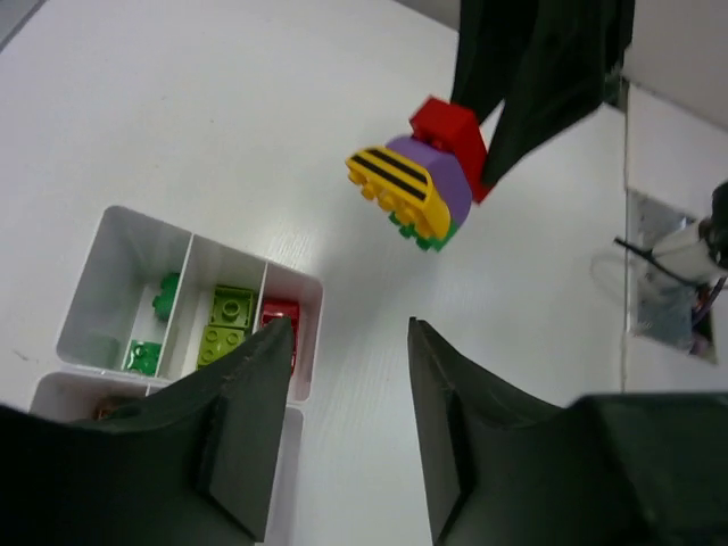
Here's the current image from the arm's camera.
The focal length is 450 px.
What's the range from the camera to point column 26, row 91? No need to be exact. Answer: Its depth is about 401 mm.
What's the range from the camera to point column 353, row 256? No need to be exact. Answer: Its depth is about 438 mm.
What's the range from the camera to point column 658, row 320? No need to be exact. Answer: Its depth is about 520 mm.
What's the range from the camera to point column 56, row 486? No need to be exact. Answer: Its depth is about 43 mm.
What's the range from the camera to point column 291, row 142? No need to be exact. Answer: Its depth is about 463 mm.
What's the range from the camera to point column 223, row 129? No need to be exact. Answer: Its depth is about 446 mm.
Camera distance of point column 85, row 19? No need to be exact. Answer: 443 mm from the camera.
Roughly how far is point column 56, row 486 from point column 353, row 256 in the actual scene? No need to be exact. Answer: roughly 398 mm
